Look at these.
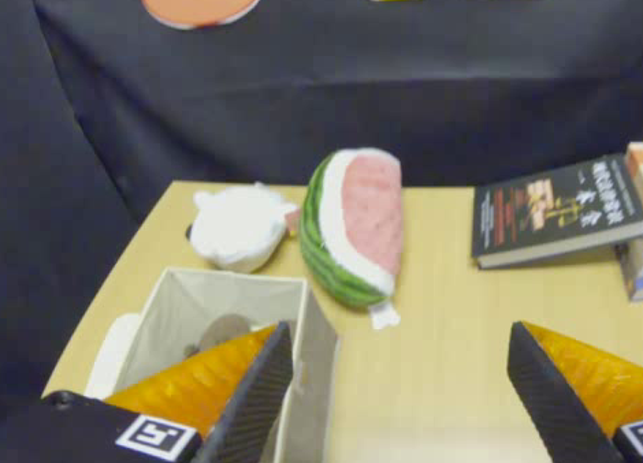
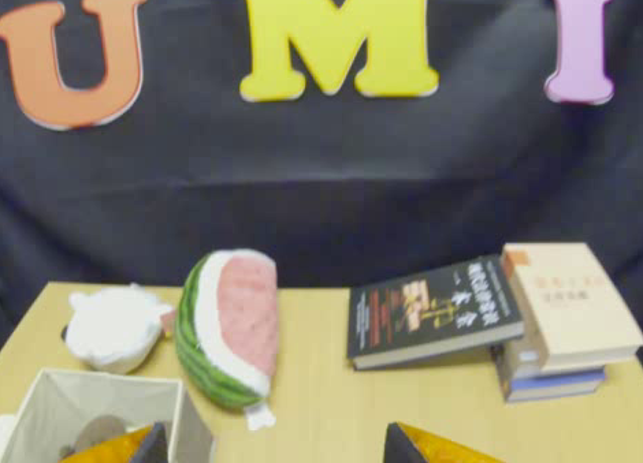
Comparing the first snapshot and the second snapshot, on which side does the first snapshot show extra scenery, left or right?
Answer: left
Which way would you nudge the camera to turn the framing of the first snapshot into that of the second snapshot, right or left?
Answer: right
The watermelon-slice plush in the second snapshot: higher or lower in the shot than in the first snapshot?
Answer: lower
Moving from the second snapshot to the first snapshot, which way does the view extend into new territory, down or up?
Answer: down
